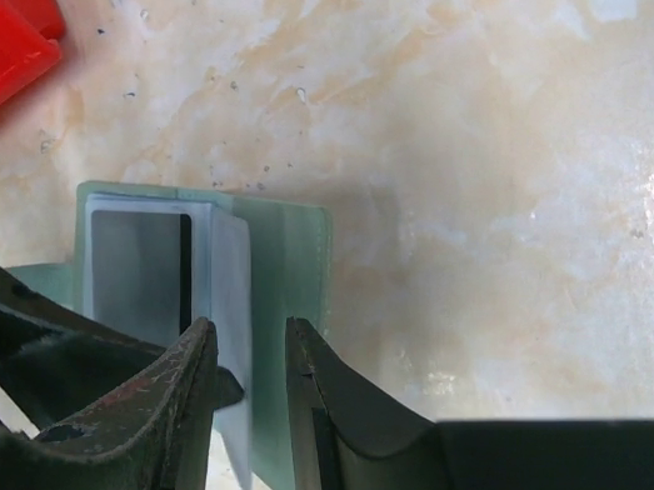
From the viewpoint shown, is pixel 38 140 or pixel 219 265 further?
pixel 38 140

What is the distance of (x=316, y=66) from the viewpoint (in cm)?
20.8

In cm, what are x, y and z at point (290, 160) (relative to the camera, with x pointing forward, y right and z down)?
(21.5, -1.5, -3.3)

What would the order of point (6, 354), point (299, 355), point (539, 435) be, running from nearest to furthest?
point (539, 435) < point (299, 355) < point (6, 354)

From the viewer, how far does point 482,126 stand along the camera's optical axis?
0.626 ft

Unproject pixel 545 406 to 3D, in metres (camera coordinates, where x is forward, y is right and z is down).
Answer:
(0.193, 0.074, 0.056)

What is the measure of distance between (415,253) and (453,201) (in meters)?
0.023

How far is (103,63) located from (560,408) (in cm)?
23.5

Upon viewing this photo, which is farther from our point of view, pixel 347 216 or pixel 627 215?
pixel 347 216

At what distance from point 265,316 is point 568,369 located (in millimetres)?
109

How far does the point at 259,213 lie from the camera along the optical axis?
0.215 metres

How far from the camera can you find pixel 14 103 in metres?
0.262

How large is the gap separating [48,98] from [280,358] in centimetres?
17.2

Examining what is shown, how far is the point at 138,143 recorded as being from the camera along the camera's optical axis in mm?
238

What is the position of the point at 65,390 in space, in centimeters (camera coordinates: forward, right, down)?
(17.7, -9.0, 5.0)

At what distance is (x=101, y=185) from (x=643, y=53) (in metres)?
0.217

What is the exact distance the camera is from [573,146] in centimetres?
18.3

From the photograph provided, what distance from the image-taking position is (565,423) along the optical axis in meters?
0.036

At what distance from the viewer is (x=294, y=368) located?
12.1 cm

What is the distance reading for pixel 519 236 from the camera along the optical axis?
19.0cm

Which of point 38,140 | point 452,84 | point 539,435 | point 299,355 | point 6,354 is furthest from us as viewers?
point 38,140

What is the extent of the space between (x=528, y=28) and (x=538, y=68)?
1.3 centimetres
